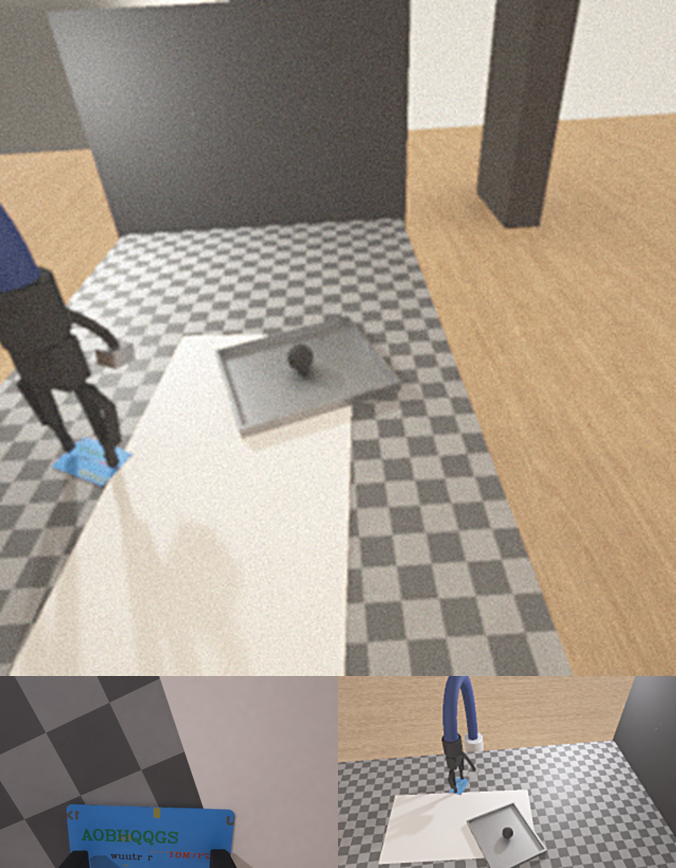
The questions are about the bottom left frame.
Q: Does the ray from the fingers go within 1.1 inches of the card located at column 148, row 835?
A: Yes
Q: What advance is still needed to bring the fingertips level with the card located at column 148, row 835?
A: 0.5 centimeters
